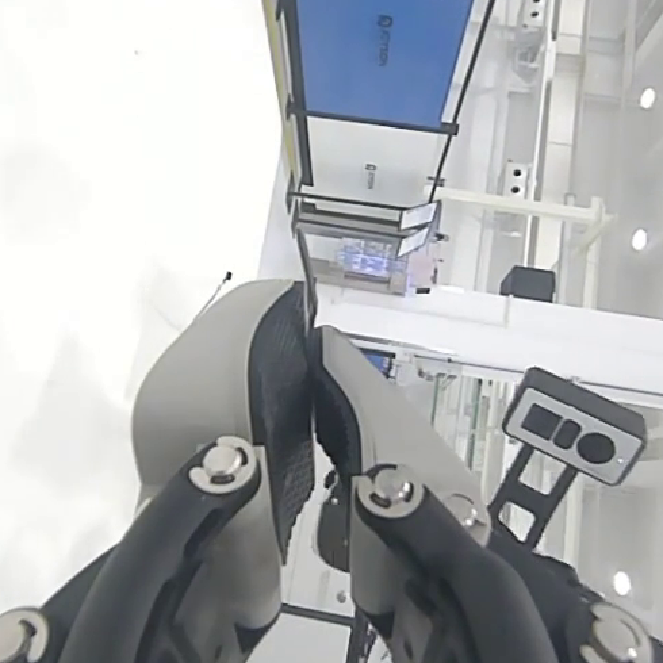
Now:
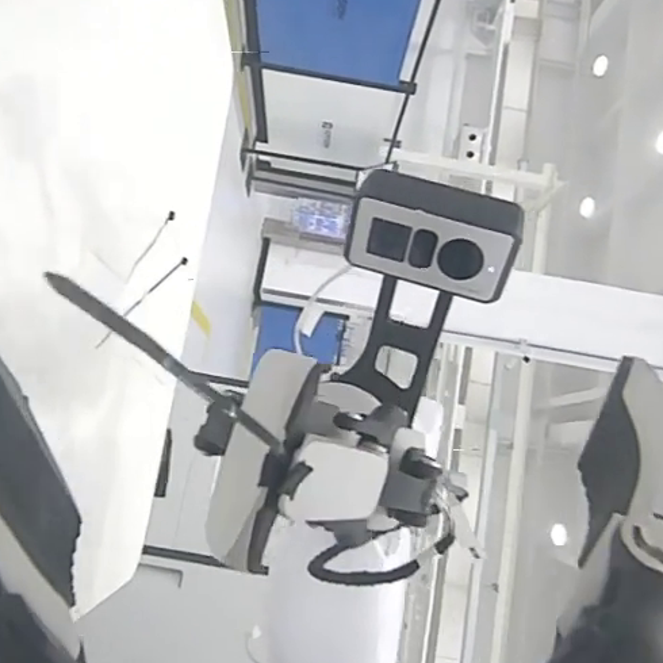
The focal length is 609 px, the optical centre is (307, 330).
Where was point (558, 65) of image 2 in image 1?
[603, 99]
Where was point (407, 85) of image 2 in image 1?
[450, 126]
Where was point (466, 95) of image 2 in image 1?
[509, 132]
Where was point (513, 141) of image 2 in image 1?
[559, 175]
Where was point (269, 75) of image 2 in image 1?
[314, 121]
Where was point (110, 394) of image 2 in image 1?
hidden
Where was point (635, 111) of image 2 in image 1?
out of view
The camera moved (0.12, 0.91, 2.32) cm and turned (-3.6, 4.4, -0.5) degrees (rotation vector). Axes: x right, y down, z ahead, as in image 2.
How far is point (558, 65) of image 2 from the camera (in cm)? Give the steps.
Match in image 1: (603, 99)
Lens distortion: small
Corrected for the turn = (603, 99) rotated by (3.6, -4.4, 0.5) degrees = (556, 65)
Shift in x = 556 − 558 = -2 px, too small to triangulate
Depth by eye ≈ 507.5 cm
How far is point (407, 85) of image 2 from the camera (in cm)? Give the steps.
Match in image 1: (450, 126)
Lens distortion: small
Corrected for the turn = (450, 126) rotated by (3.6, -4.4, 0.5) degrees = (406, 87)
Shift in y = 87 − 85 = 2 px, too small to triangulate
Depth by eye ≈ 320.5 cm
